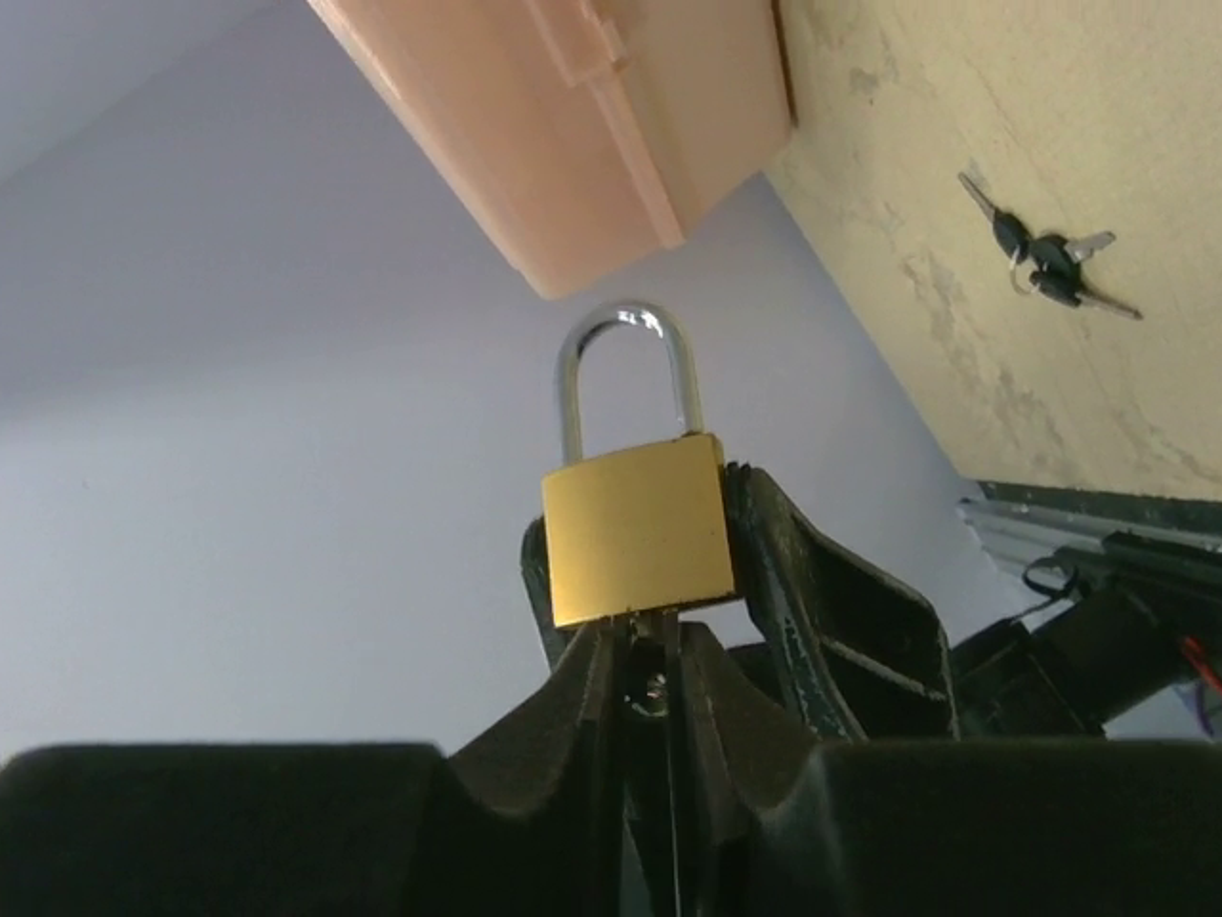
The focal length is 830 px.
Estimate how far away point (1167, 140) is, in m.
0.260
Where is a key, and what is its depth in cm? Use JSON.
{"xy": [1009, 228], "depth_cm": 37.4}
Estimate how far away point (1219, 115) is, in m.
0.235
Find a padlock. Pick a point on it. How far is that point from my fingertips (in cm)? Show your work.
Where the fingertips would meet: pixel (651, 617), depth: about 14.8 cm
Padlock: pixel (638, 554), depth: about 15.2 cm
Ahead = object depth - fingertip depth = 15.2 - 14.8 = 0.4 cm
Right of the fingertips: about -0.2 cm
Down from the fingertips: about -1.1 cm
Distance = sqrt(ahead^2 + right^2 + down^2) = sqrt(0.4^2 + (-0.2)^2 + (-1.1)^2) = 1.2 cm
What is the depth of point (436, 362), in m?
0.773
